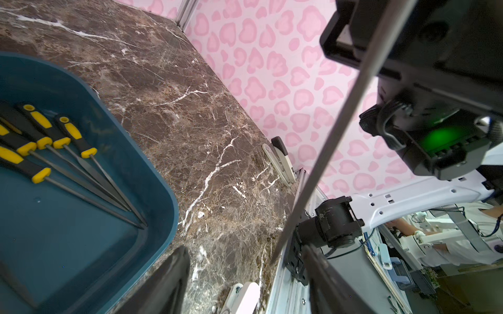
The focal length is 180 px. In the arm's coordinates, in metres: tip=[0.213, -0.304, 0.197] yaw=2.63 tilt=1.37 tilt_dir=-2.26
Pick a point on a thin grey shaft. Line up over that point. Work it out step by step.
Thin grey shaft: at (56, 183)
Going straight down, the gripper lands at: (132, 309)
Error right in the image ≈ -0.126 m
Error up in the image ≈ 0.090 m
Image right, in the arm's axes = (cos(yaw), sin(yaw)) = (cos(2.63), sin(2.63)) = (-0.872, 0.490)
Image up, in the arm's axes = (-sin(yaw), cos(yaw)) = (-0.490, -0.872)
Move = error right × image right + error up × image up = -0.126 × (-0.872, 0.490) + 0.090 × (-0.490, -0.872) = (0.066, -0.140) m
New position = tip + move = (0.213, -0.304) + (0.066, -0.140) = (0.279, -0.444) m
Distance to move = √(0.066² + (-0.140)²) = 0.155 m
Lined up before moving (within 0.02 m)? 0.155 ≥ 0.02, so no
